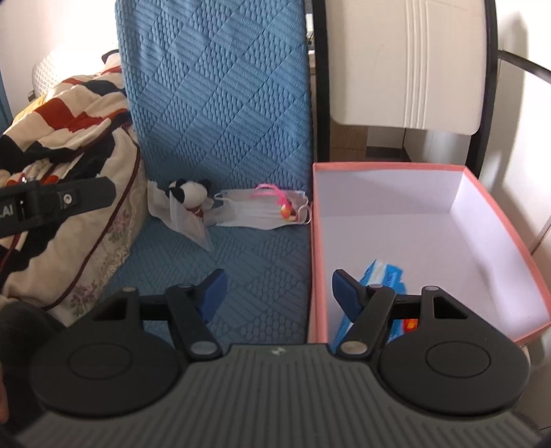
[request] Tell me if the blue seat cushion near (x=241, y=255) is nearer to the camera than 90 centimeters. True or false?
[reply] true
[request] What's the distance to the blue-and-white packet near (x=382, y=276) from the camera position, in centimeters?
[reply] 25.5 centimeters
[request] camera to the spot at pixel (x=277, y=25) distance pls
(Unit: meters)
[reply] 0.302 meters
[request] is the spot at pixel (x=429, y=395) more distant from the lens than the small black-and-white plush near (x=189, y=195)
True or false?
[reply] false
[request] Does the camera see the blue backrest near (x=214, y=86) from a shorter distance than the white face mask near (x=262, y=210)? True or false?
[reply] true
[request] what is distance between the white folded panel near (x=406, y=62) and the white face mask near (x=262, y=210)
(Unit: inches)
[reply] 14.8 inches
